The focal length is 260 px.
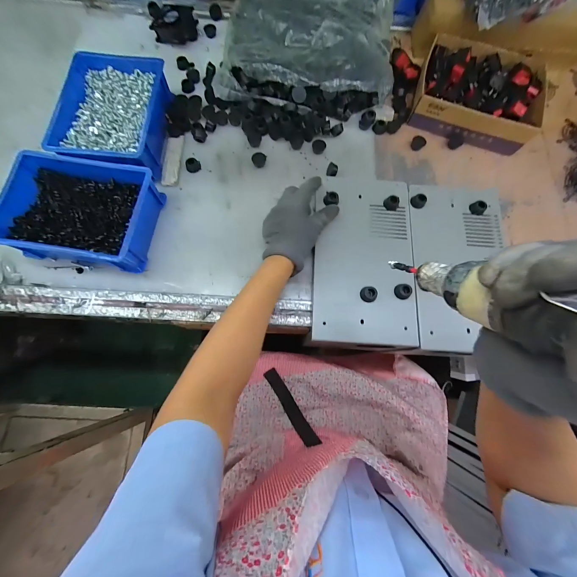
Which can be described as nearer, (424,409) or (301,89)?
(301,89)

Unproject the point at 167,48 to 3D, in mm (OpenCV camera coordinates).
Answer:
(-238, -473, 510)

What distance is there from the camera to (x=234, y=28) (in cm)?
48.7

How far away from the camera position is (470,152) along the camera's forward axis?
48.0 centimetres

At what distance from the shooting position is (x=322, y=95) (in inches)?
18.06

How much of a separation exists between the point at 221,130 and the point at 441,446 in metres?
0.698

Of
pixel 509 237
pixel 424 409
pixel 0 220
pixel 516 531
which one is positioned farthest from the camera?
pixel 424 409

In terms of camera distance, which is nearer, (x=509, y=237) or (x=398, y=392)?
(x=509, y=237)

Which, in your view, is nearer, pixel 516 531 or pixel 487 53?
pixel 516 531

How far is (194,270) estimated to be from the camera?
15.99 inches

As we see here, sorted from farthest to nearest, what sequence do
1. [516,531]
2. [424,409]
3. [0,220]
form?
[424,409], [0,220], [516,531]

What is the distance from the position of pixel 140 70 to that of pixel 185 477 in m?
0.587

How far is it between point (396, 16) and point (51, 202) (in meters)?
0.746

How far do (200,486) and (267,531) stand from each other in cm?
6.1

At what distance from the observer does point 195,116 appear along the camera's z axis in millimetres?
469

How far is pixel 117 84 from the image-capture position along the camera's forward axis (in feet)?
1.429

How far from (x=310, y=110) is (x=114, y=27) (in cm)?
44.0

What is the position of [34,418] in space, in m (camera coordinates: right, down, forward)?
(-0.863, 0.441, 0.880)

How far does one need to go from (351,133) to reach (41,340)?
1299 millimetres

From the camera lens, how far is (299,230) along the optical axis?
36.3 centimetres

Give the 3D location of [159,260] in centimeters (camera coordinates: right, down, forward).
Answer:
(-20.5, -4.4, 41.1)

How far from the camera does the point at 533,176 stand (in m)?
0.469

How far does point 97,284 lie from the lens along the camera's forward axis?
39.5cm
